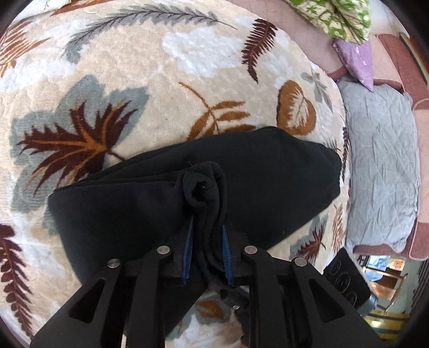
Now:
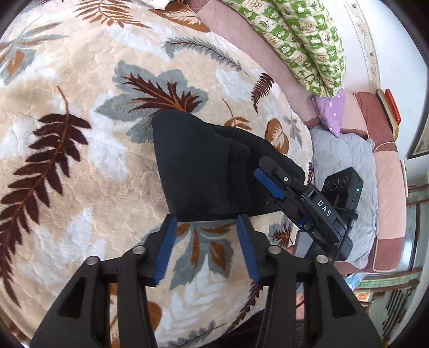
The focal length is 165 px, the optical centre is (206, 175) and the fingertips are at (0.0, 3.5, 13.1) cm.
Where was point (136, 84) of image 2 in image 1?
[31, 145]
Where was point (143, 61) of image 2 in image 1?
[36, 98]
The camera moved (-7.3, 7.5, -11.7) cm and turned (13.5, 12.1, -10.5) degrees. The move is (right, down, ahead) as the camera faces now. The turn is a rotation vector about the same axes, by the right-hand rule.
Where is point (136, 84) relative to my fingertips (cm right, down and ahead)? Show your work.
Same point in image 1: (31, 145)
Lens distortion: too large to triangulate
Depth by eye ≈ 17.1 cm
Right of the camera ≈ -8.8 cm
Down from the camera ≈ -11.4 cm
Offset = (right, down, depth) - fingertips = (-8.8, -11.4, 17.1) - (0.0, 3.5, 13.1) = (-8.8, -14.9, 4.0) cm
Between the fingers? no
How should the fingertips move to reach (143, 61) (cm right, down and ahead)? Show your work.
Same point in image 1: (36, 98)
Lens distortion: too large to triangulate
Depth by eye ≈ 17.9 cm
Right of the camera ≈ -8.8 cm
Down from the camera ≈ -16.0 cm
Offset = (right, down, depth) - fingertips = (-8.8, -16.0, 17.9) - (0.0, 3.5, 13.1) = (-8.8, -19.5, 4.8) cm
Between the fingers? no
